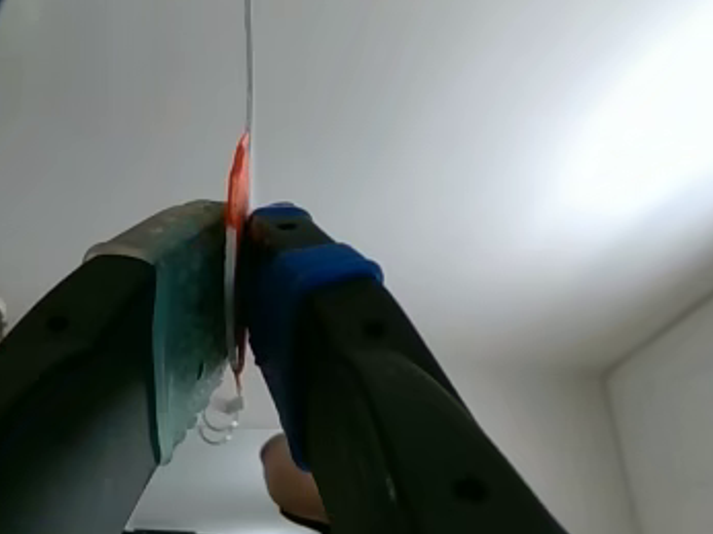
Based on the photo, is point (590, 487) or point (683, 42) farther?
point (590, 487)

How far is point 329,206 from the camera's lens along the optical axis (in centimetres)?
181.8

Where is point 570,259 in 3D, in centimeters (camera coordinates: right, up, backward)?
(54.2, 2.1, -208.6)

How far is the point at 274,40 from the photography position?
133.5cm

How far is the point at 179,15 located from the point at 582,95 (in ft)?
2.462

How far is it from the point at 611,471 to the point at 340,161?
1663 millimetres

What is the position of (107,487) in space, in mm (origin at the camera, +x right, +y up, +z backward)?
(-27, -24, -89)

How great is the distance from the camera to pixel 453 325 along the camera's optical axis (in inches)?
96.10

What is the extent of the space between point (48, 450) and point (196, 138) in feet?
5.055

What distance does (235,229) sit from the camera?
121 mm

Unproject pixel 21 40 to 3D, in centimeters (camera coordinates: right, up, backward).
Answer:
(-56.4, 38.2, -130.0)

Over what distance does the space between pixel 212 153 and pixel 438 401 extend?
158.1 cm

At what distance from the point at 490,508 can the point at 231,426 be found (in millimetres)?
2706

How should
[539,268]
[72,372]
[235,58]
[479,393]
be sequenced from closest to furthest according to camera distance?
[72,372] → [235,58] → [539,268] → [479,393]

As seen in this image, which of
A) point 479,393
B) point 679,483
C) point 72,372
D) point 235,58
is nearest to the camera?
point 72,372

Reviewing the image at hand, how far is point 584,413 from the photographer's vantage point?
9.205 ft

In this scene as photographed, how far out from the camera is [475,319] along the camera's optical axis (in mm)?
2399

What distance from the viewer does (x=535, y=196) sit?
71.35 inches

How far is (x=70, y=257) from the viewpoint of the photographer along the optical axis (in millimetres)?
1959

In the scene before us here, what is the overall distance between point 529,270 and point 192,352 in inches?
81.60

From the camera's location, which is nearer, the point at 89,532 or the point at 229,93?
the point at 89,532

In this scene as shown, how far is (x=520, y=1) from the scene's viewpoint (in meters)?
1.287

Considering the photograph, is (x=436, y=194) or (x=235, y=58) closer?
(x=235, y=58)
